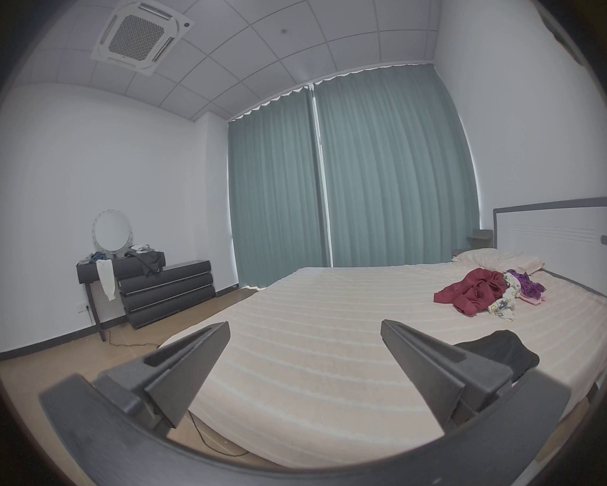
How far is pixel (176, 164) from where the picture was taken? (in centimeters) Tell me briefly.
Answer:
The estimated depth of pixel (176, 164) from the camera is 197 cm.
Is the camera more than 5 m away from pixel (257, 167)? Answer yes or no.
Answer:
No
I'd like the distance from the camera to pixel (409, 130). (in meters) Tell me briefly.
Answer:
Measured from the camera, pixel (409, 130) is 1.44 m away.
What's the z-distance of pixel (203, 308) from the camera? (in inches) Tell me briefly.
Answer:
Measured from the camera, pixel (203, 308) is 71 in away.
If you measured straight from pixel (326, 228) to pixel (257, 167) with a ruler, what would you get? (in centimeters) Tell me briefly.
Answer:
Taking depth into account, pixel (326, 228) and pixel (257, 167) are 135 cm apart.
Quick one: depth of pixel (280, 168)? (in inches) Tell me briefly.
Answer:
Pixel (280, 168) appears at a camera distance of 83 in.
